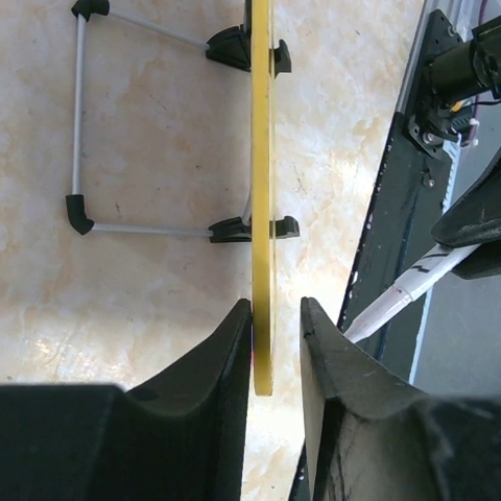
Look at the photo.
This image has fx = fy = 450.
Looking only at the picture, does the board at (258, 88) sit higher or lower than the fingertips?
Higher
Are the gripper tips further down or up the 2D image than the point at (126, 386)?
Up
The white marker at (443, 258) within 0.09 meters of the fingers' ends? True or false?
True
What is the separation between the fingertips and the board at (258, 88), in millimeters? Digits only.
74
